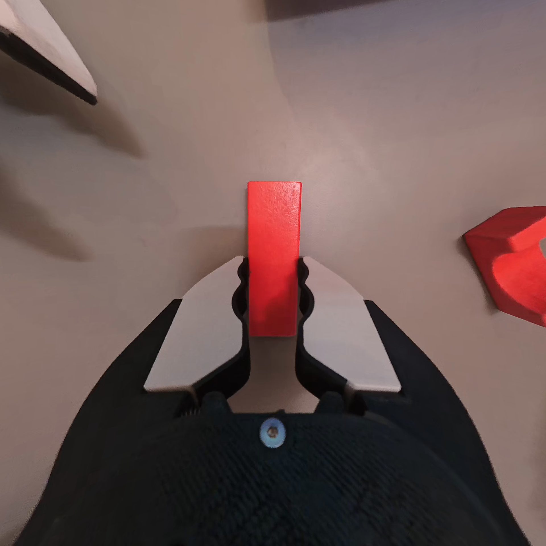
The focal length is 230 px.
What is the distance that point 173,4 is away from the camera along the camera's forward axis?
0.118 metres

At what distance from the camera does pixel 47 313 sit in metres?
0.152

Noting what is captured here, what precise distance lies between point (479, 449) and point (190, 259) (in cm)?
14.6

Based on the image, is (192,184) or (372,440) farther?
(192,184)

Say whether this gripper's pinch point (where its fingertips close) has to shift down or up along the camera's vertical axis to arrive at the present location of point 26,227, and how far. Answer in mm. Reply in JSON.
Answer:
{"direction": "up", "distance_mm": 20}

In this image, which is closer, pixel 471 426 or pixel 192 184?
pixel 471 426

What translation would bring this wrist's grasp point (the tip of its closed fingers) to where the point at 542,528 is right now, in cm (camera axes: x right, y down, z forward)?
(23.6, 23.2, 5.7)

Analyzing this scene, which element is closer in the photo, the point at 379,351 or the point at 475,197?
the point at 379,351

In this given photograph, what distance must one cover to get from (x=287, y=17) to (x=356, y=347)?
165 millimetres

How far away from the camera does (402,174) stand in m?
0.138

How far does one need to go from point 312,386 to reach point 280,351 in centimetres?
9.0

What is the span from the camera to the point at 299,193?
0.125 meters

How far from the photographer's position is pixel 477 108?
0.428 feet

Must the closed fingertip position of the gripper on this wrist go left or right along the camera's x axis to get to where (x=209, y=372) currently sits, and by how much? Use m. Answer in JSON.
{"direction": "left", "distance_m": 0.019}

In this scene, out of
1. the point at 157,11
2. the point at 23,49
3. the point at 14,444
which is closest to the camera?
the point at 23,49

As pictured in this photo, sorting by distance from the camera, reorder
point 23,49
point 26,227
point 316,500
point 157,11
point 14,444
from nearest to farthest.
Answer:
point 316,500
point 23,49
point 157,11
point 26,227
point 14,444

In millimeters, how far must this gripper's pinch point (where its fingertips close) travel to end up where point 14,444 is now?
241

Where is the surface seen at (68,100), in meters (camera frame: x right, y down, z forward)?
(-0.113, -0.095, 0.126)

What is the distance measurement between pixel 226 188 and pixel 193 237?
0.037 metres

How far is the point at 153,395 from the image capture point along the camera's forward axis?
0.200ft

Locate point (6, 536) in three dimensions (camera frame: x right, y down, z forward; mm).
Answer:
(-224, 221, 192)

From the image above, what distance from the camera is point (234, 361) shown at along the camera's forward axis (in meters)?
0.070

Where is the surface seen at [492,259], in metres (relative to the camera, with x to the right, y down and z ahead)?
(0.129, -0.008, 0.134)

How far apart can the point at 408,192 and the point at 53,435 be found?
11.93 inches

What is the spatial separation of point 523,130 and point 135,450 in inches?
8.96

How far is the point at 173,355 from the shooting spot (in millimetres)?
71

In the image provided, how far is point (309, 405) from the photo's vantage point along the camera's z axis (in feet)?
0.563
